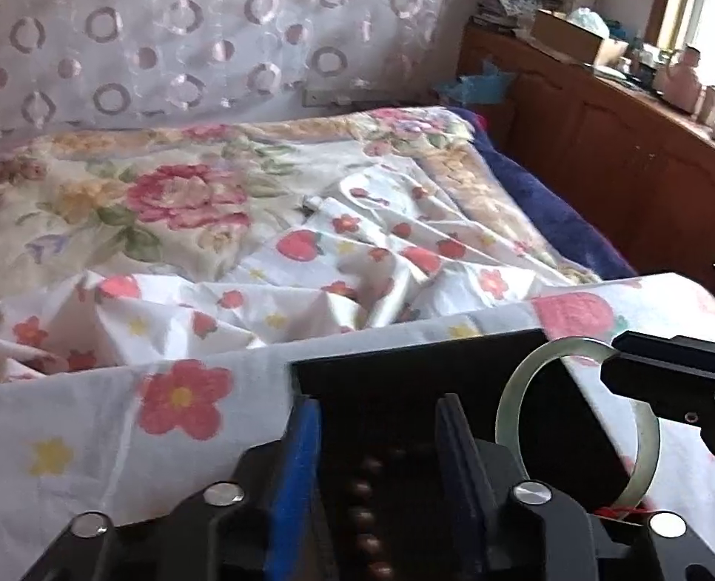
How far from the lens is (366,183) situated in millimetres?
973

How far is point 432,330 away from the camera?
28.7 cm

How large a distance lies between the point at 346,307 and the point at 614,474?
48.8 centimetres

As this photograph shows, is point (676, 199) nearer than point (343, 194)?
No

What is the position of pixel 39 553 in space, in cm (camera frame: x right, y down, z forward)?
(-15.5, 12.5, 15.1)

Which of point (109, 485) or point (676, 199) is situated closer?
point (109, 485)

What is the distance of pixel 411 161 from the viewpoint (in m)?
1.082

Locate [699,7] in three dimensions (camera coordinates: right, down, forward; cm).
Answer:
(140.5, -119.4, 121.2)

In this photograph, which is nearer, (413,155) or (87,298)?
(87,298)

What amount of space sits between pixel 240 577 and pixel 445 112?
54.77 inches

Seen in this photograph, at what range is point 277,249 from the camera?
2.520 feet

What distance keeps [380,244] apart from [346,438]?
0.603 meters

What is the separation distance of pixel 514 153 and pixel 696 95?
2.716ft

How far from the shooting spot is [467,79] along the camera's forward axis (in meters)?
1.593

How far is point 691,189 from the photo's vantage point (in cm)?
106.8

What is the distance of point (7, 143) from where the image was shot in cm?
144.0

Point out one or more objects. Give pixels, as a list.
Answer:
- brown wooden bead bracelet [381,531]

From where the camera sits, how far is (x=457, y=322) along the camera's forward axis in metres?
0.296
